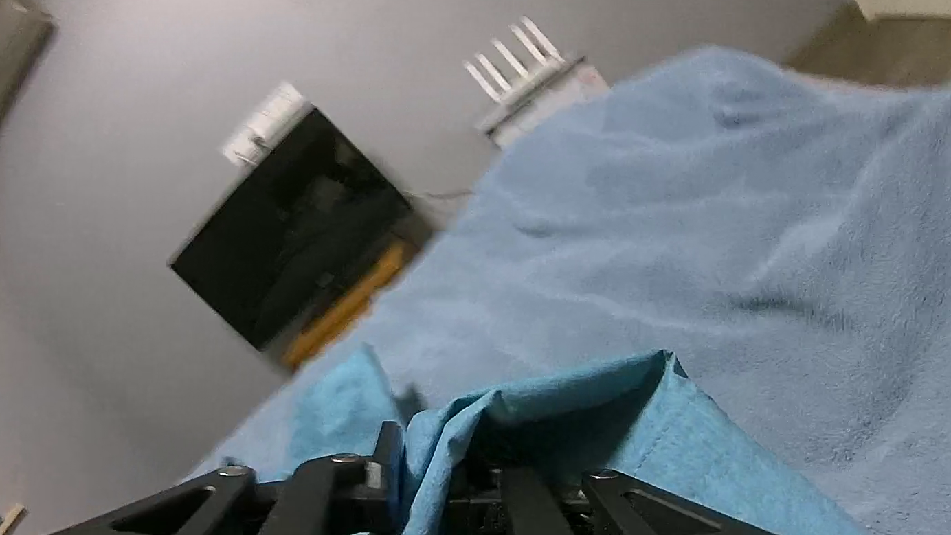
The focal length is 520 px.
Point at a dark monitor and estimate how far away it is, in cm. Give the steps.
Location: (315, 209)
Opposite edges: (239, 184), (341, 281)
Span in the image = √((341 − 239)² + (281 − 184)²) = 141 px
Physical span ≈ 49.4 cm
Distance = focal length × physical span / span in the image = 520 × 49.4 / 141 = 182.2 cm
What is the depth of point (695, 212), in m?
0.355
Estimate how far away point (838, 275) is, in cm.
20.8
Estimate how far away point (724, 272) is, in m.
0.300
